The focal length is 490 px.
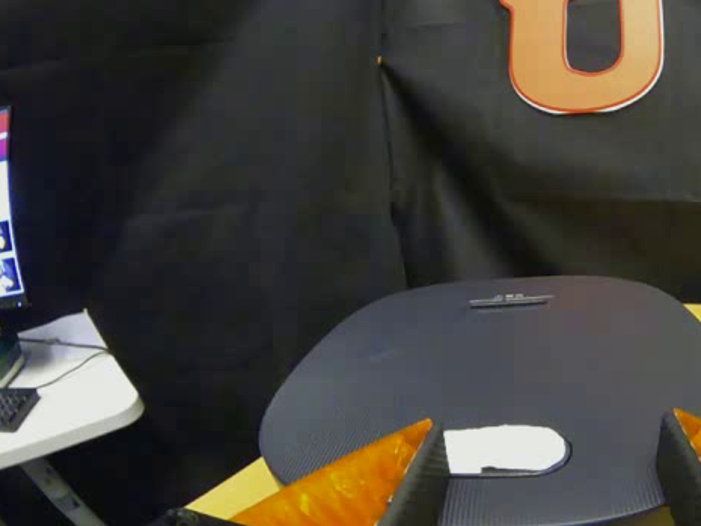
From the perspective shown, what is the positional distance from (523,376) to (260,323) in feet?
2.652

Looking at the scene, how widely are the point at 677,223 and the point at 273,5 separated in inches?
33.54

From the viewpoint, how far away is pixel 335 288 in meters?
0.966

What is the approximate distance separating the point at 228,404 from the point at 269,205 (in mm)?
454

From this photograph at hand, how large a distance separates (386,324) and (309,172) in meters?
0.689

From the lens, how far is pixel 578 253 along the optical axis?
69.1 centimetres

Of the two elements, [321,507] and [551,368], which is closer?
[321,507]

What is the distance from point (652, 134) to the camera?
1.828ft

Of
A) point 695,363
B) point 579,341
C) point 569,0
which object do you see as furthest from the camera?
point 569,0

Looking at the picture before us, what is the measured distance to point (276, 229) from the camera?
0.919 m

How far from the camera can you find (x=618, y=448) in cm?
12.3

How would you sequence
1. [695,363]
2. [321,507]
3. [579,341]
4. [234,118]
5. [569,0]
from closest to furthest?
[321,507] → [695,363] → [579,341] → [569,0] → [234,118]

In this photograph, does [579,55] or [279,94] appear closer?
[579,55]

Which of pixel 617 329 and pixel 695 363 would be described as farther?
pixel 617 329

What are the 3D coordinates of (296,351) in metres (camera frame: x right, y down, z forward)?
(-0.119, 0.199, 0.971)

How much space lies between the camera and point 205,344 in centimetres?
92.3

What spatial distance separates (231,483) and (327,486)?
0.358 metres

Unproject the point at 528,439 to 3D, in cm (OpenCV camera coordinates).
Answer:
(5.2, 6.6, 13.9)

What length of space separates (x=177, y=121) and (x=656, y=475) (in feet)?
2.984

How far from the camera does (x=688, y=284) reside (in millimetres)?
581

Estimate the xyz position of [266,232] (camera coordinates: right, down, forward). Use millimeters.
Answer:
(-164, -61, 915)

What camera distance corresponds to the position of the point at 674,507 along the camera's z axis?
0.088 m

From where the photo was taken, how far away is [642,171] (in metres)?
0.577
